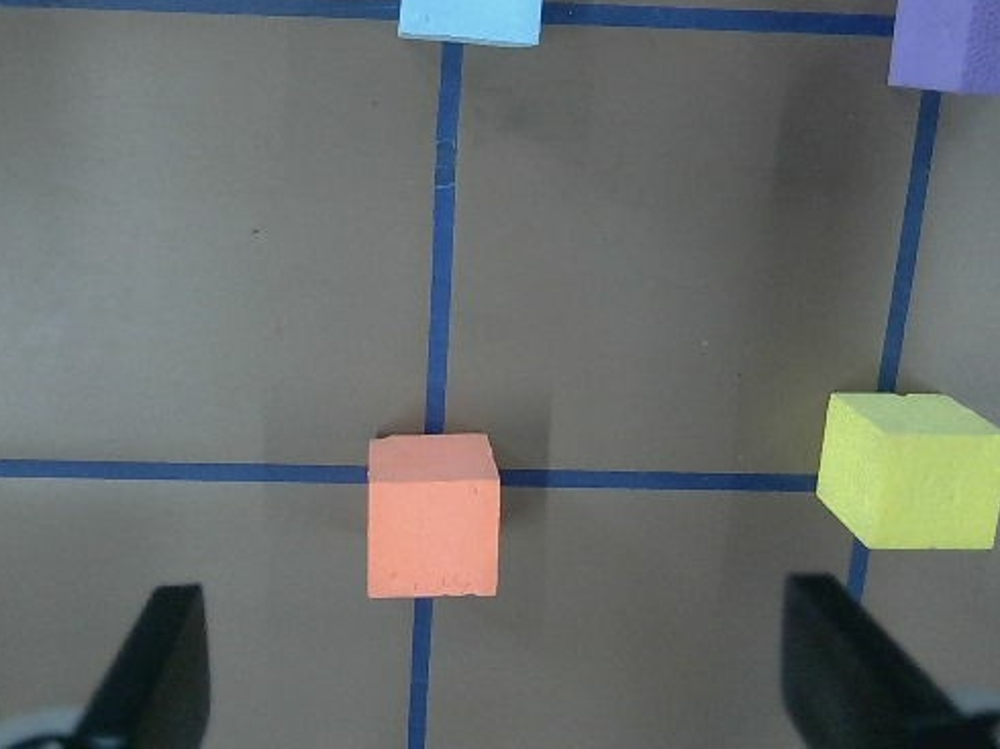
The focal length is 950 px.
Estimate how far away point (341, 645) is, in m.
0.517
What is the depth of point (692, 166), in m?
0.467
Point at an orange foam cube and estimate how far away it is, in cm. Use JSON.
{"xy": [433, 515], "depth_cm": 43.7}
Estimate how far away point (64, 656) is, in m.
0.514
